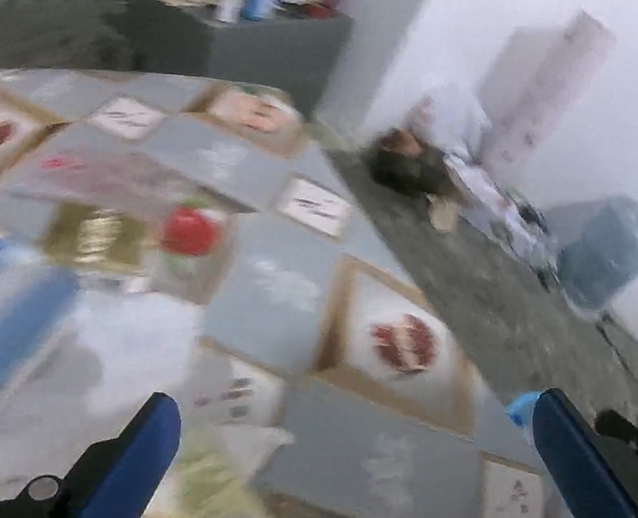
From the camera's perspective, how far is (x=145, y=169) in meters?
0.35

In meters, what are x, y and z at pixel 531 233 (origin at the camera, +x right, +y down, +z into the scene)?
(0.702, -0.091, 1.347)

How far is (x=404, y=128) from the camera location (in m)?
1.50

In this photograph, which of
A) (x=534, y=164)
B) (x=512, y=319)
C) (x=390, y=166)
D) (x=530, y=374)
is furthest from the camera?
(x=534, y=164)

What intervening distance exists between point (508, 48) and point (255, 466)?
1.71 metres

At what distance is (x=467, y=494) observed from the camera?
0.832 ft

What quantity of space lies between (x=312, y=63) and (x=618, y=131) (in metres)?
1.05

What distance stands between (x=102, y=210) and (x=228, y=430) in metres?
0.16

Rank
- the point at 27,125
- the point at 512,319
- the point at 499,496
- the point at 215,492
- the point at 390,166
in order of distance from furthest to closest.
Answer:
the point at 390,166
the point at 512,319
the point at 27,125
the point at 499,496
the point at 215,492

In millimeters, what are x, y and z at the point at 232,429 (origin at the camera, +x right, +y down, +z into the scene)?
(-52, 98, 240)

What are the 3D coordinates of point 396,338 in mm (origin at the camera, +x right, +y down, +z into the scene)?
(59, 61, 331)

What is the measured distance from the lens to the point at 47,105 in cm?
36.4

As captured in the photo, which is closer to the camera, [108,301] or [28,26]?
[108,301]

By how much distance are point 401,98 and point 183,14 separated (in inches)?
31.96

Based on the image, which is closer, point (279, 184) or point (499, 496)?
point (499, 496)

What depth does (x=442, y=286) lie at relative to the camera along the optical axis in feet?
3.76

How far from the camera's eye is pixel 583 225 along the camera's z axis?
1412mm

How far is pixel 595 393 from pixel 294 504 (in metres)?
1.22

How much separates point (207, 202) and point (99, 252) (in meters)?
0.12

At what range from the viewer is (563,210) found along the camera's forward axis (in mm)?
1473

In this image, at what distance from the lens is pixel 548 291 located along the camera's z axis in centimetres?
133.2

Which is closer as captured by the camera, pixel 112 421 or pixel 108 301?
pixel 112 421

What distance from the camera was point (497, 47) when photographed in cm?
145.2
